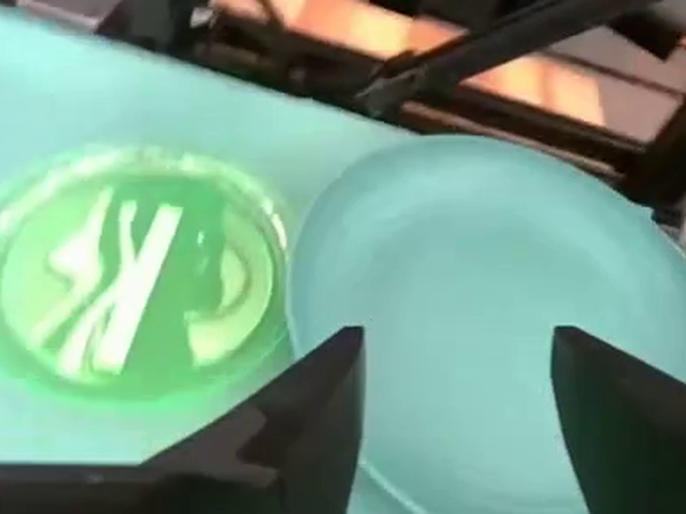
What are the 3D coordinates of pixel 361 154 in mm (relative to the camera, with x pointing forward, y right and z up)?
(373, 13, 66)

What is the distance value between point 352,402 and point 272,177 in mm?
272

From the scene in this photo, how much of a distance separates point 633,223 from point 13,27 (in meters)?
0.411

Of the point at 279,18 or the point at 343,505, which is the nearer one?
the point at 343,505

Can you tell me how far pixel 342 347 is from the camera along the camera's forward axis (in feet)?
0.307

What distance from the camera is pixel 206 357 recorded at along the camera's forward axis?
0.897 ft

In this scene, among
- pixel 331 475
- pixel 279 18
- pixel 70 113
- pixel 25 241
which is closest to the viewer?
pixel 331 475

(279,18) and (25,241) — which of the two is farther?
(279,18)

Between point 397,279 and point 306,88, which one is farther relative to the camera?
point 306,88

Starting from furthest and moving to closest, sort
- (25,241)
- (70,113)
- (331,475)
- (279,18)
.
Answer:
(279,18), (70,113), (25,241), (331,475)

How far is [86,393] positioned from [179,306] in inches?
2.17

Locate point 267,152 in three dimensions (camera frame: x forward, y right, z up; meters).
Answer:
(0.359, -0.045, 0.064)

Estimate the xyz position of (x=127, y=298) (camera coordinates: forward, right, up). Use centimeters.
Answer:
(28.4, -10.0, -2.0)

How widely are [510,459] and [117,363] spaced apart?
0.185 m

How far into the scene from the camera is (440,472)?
10.26 inches

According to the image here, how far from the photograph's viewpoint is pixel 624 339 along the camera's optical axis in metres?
0.327

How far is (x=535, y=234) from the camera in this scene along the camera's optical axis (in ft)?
1.195

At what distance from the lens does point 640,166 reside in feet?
1.284

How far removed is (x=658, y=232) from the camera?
0.345m

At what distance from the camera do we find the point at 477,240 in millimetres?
351

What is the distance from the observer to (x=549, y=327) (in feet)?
1.059

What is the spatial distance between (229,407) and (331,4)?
1.156 ft
